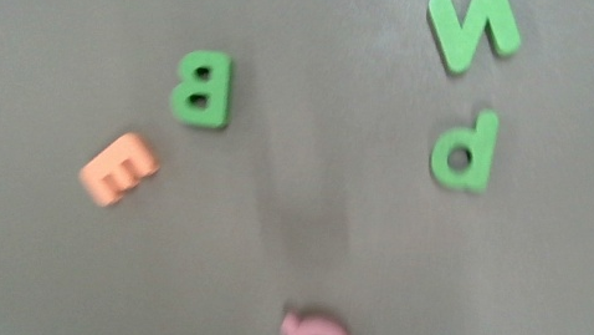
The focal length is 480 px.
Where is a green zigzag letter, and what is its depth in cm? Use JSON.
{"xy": [490, 9], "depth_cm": 19.1}
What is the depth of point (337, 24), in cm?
20.5
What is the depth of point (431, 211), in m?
0.211
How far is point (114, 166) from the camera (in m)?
0.219
